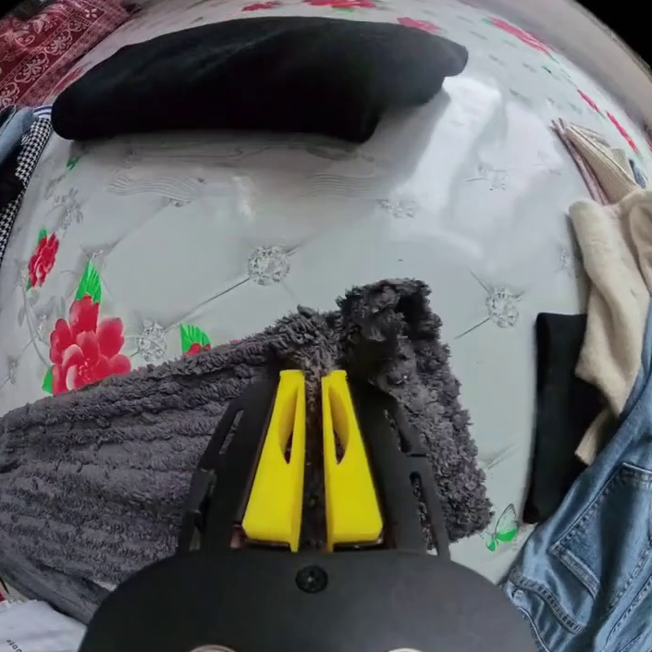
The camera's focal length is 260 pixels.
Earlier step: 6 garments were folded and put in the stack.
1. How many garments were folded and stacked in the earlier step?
6 garments
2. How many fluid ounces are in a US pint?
16 fluid ounces
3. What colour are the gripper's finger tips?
The finger tips are bright yellow.
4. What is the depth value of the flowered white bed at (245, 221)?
203 millimeters
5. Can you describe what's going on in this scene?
A gripper is reaching over a pale, shiny surface printed with flowers and jewel-like shapes, and its jaws are at a fluffy piece of fabric. A dark folded item lies further back, and more clothes, including some denim, are piled along the sides.
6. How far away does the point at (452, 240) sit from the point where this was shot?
198 millimeters
